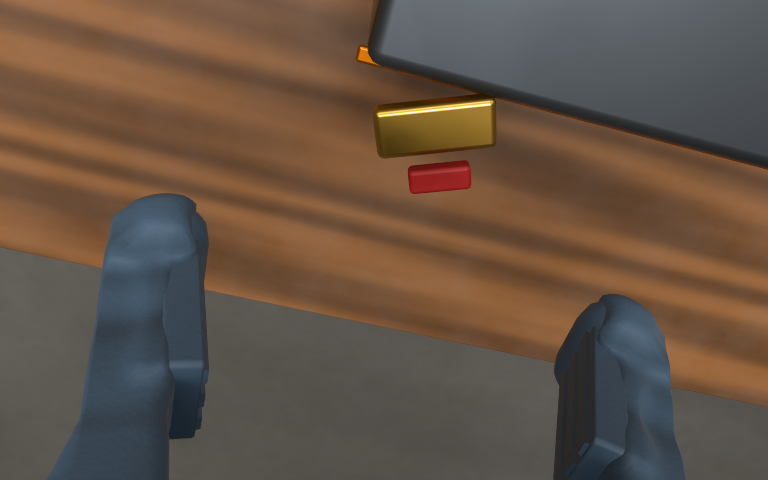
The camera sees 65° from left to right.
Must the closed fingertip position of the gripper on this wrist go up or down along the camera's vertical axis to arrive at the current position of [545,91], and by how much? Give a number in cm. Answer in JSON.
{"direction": "up", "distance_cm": 6.8}

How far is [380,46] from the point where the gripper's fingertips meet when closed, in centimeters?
13.6

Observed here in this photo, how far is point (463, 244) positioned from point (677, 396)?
1.527 m

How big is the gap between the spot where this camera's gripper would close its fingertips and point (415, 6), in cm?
13.7

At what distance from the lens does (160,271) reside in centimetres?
9.6

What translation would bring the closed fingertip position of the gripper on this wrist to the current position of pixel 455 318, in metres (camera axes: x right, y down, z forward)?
(0.049, 0.046, 0.309)

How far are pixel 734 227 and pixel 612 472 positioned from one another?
357 mm

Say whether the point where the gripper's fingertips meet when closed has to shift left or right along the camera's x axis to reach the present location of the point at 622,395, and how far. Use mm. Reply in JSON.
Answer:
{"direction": "right", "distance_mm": 37}

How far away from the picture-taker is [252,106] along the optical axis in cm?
35.0

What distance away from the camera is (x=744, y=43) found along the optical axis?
0.226m

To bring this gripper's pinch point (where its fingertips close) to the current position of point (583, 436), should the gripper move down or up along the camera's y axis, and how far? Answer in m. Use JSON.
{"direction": "down", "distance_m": 0.020}

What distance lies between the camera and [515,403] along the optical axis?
5.517 feet

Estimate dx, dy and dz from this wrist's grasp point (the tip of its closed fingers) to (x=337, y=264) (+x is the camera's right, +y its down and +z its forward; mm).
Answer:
(-33, 7, 285)

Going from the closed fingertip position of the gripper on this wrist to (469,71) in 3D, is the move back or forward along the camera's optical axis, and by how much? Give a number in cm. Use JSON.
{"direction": "forward", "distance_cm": 11.1}

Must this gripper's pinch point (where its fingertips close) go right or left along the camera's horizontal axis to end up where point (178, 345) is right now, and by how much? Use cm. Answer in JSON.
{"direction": "left", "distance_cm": 3.0}

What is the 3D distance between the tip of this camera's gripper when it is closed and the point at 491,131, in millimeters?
142

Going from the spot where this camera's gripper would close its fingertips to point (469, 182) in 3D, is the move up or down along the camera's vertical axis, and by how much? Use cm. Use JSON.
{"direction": "up", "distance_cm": 3.4}

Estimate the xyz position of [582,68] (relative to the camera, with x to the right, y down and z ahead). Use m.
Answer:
(0.076, -0.066, 0.232)

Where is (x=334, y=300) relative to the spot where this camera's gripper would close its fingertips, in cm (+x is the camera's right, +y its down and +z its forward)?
(-3.6, 3.2, 30.2)

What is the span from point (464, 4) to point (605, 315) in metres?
0.145
